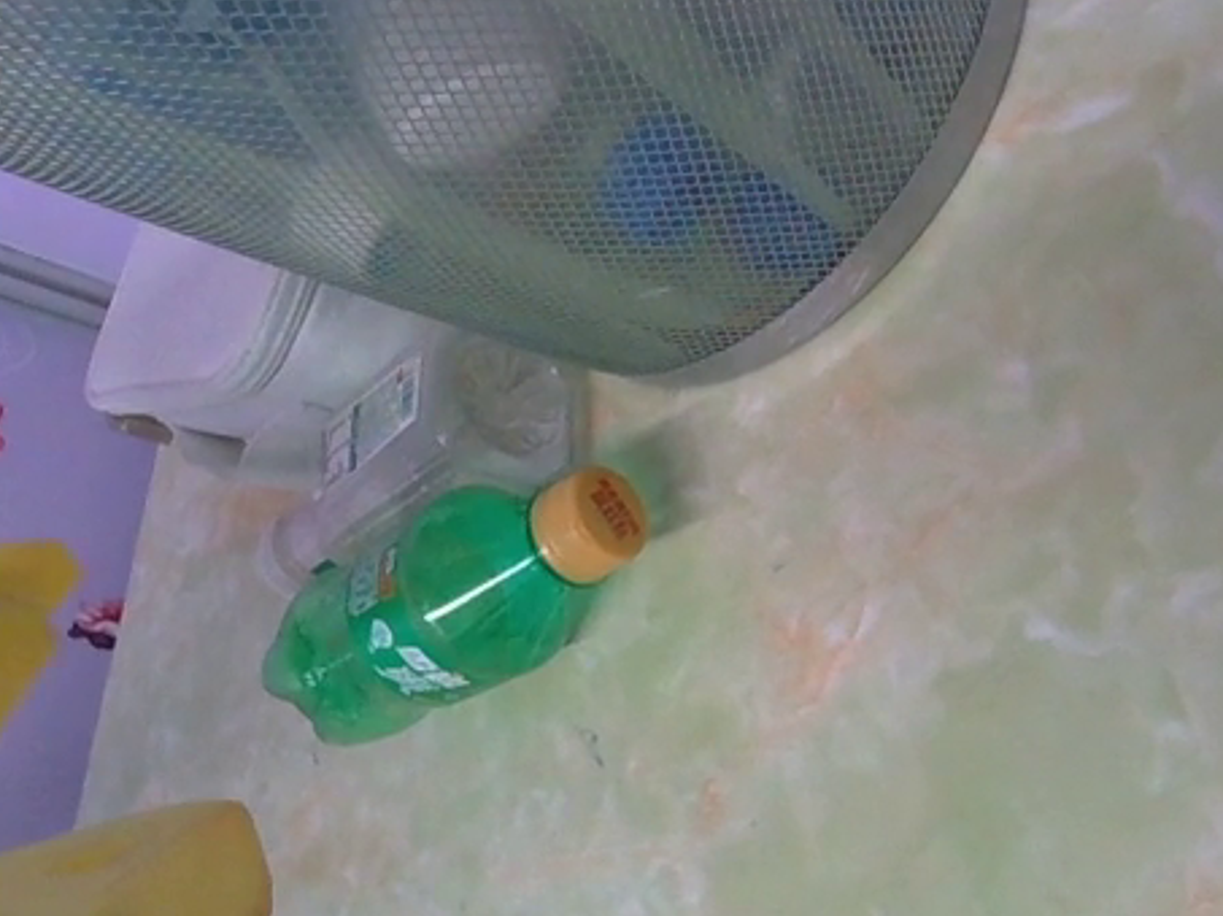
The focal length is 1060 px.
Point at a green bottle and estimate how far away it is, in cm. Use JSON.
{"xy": [454, 606], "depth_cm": 30.3}
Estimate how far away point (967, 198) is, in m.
0.28
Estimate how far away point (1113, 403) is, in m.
0.23
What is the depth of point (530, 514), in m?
0.30
